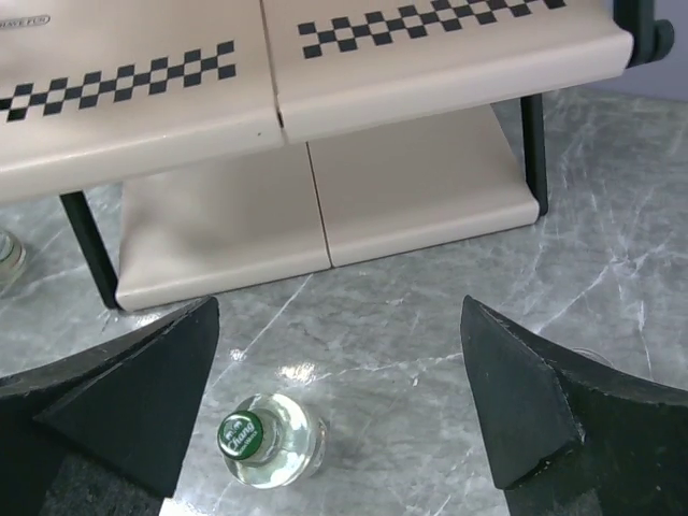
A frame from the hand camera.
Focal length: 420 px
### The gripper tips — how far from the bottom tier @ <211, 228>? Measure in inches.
14.2 inches.

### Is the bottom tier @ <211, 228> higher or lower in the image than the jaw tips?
Higher.

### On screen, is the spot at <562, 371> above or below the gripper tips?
Below.

